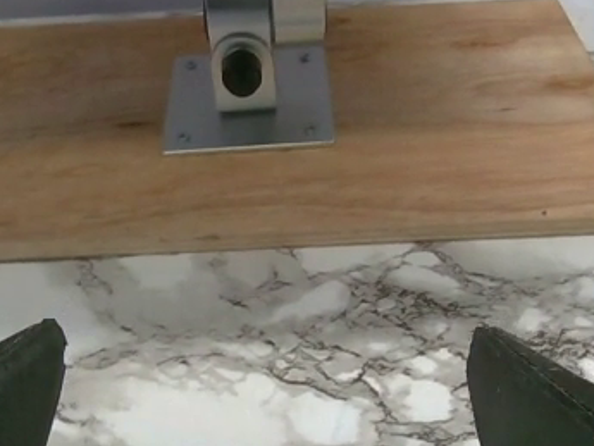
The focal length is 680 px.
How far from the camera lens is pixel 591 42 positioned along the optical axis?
1.565ft

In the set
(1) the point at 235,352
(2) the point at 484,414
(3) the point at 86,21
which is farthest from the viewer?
(3) the point at 86,21

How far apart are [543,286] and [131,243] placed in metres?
0.21

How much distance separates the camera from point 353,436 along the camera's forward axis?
0.918 feet

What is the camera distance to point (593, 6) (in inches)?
20.04

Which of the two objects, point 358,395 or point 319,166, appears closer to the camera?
point 358,395

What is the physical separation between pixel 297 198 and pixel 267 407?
0.12 metres

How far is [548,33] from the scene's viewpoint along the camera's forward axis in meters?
0.46

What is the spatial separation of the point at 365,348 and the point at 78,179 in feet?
0.62

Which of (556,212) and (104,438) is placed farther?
(556,212)

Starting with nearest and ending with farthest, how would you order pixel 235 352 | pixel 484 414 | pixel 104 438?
1. pixel 484 414
2. pixel 104 438
3. pixel 235 352

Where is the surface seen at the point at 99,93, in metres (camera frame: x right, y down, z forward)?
(-0.128, -0.083, 0.439)

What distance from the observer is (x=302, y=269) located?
1.132 ft

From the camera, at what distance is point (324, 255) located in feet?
1.15

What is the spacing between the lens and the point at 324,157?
0.39 m

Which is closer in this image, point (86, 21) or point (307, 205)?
point (307, 205)

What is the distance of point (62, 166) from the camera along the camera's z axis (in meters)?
0.39

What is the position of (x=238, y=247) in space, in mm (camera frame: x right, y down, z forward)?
(-31, 13, 353)

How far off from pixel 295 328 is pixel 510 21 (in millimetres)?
286

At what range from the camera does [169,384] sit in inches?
11.88

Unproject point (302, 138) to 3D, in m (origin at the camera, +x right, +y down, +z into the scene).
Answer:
(0.003, -0.048, 0.394)

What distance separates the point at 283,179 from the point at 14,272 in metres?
0.15

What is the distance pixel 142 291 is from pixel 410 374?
0.14 m
